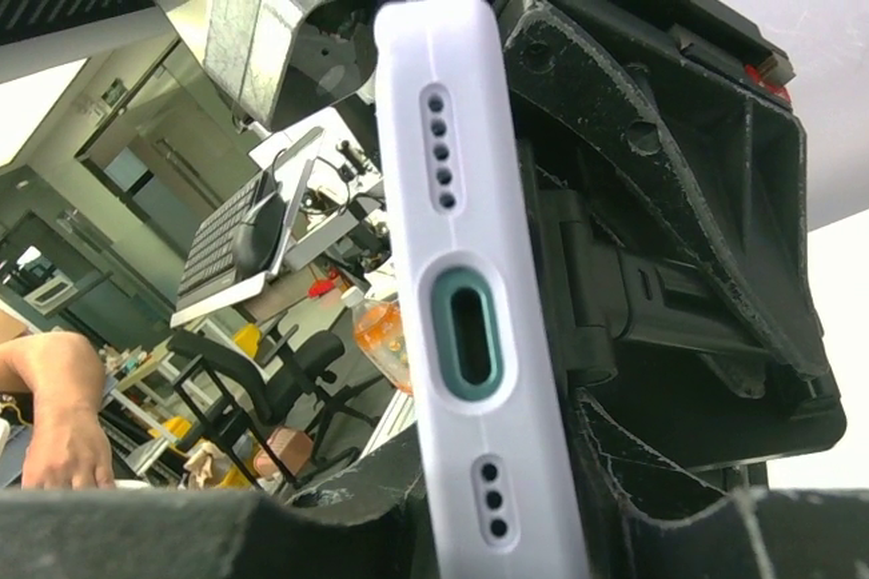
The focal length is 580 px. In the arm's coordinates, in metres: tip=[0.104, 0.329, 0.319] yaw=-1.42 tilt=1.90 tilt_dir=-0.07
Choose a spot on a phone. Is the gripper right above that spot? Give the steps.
Phone: at (509, 540)
Spot straight below the gripper: below the picture
Offset right in the picture ≈ 0.017 m
Offset up in the picture ≈ -0.076 m (measured parallel to the ground, though from here the point appears above the landing spot)
Picture right, in the arm's axes = (cos(yaw), sin(yaw)) = (cos(-1.42), sin(-1.42)) = (0.150, -0.989)
Picture up, in the arm's axes = (-sin(yaw), cos(yaw)) = (0.989, 0.150)
Move = offset right × picture right + offset up × picture up = 0.017 × (0.150, -0.989) + (-0.076) × (0.989, 0.150) = (-0.073, -0.028) m
New position = tip + move = (0.104, 0.329) + (-0.073, -0.028) = (0.031, 0.301) m
Length of the move = √((-0.073)² + (-0.028)²) = 0.078 m
Lined up (within 0.02 m)? 0.078 ≥ 0.02, so no
